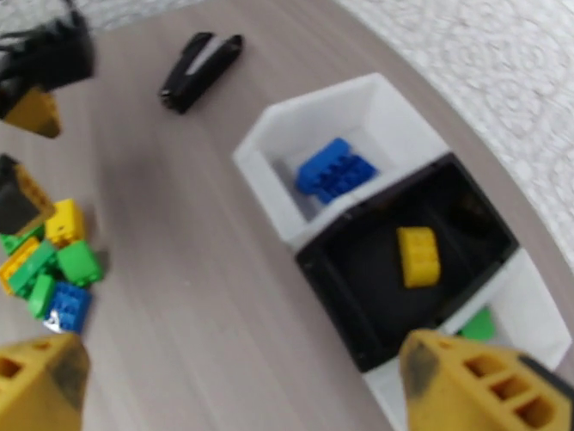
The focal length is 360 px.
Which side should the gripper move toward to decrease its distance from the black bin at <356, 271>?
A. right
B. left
A
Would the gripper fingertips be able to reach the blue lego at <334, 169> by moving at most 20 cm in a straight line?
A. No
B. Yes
A
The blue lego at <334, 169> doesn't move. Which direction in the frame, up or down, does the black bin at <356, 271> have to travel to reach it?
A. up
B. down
A
